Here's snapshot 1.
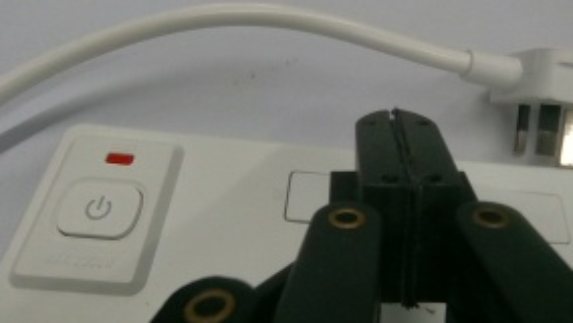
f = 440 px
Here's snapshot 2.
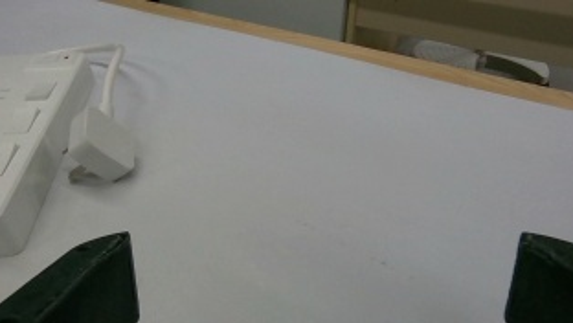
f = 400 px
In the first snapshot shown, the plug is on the right.
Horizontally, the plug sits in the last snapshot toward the left.
